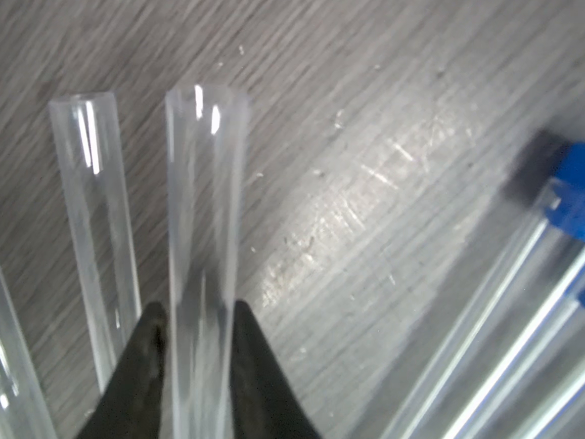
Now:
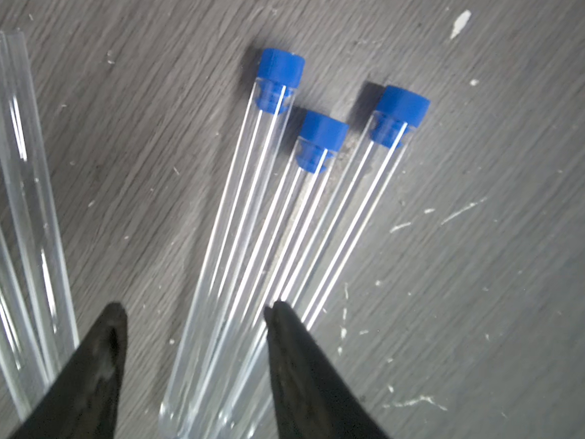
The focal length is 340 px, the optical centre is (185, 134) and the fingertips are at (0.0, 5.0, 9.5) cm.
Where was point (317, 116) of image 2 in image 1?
out of view
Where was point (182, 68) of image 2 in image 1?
[438, 147]
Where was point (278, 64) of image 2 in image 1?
out of view
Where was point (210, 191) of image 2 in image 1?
[429, 312]
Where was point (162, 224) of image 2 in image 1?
[354, 342]
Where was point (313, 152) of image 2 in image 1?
out of view
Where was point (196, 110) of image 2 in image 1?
[442, 205]
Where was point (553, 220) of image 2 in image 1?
out of view
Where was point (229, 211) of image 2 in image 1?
[457, 346]
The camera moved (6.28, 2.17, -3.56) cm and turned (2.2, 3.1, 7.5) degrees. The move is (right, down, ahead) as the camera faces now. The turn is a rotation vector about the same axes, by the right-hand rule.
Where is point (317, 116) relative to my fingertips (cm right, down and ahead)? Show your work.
Match in image 1: out of view, so can't triangulate
Estimated depth ~ 12.4 cm
Right of the camera = (x - centre x) * depth / focal length = (317 - 185) * 12.4 / 340 = 4.8 cm
Down from the camera = (y - centre y) * depth / focal length = (116 - 134) * 12.4 / 340 = -0.7 cm
Offset = (right, down, depth) - fingertips = (4.8, -0.7, 12.4) - (0.0, 5.0, 9.5) = (4.8, -5.7, 2.9) cm
Between the fingers? no
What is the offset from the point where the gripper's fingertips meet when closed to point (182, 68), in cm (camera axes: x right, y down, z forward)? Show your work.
Match in image 1: (438, 147)
Lens distortion: small
Corrected for the turn = (438, 147) rotated by (-2.2, -3.1, -7.5) degrees = (411, 129)
Disparity in x = 411 - 182 = 229 px
Pixels from centre = 411 - 185 = 226 px
Depth = (focal length * move right - pixels from centre * move ahead) / disparity = (340 * 6.28 - 226 * (-3.56)) / 229 = (2135.2 - (-804.56)) / 229 = 2939.76 / 229 = 12.8 cm
Right of the camera ~ -0.1 cm
Down from the camera ~ -2.3 cm
Offset = (right, down, depth) - fingertips = (-0.1, -2.3, 12.8) - (0.0, 5.0, 9.5) = (-0.1, -7.3, 3.3) cm
Between the fingers? no
